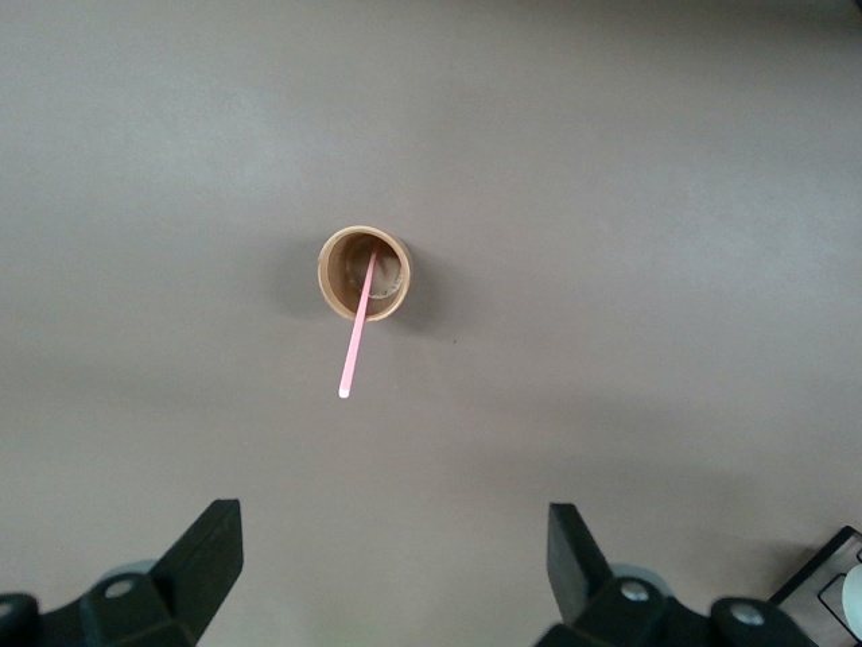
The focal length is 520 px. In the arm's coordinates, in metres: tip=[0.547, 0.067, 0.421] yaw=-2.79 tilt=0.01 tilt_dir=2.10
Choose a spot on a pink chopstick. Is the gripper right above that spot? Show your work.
Pink chopstick: at (367, 286)
Where the gripper would land: (420, 332)
Gap right in the image ≈ -0.048 m
Gap up in the image ≈ 0.057 m
Image right, in the arm's axes = (cos(yaw), sin(yaw)) = (cos(-2.79), sin(-2.79)) = (-0.939, -0.344)
Image up, in the arm's axes = (-sin(yaw), cos(yaw)) = (0.344, -0.939)
Move = gap right × image right + gap up × image up = -0.048 × (-0.939, -0.344) + 0.057 × (0.344, -0.939) = (0.065, -0.037) m
Goal = tip + move = (0.547, 0.067) + (0.065, -0.037) = (0.612, 0.030) m
Distance to move = √(0.065² + (-0.037)²) = 0.075 m
Lined up (within 0.02 m)? 0.075 ≥ 0.02, so no
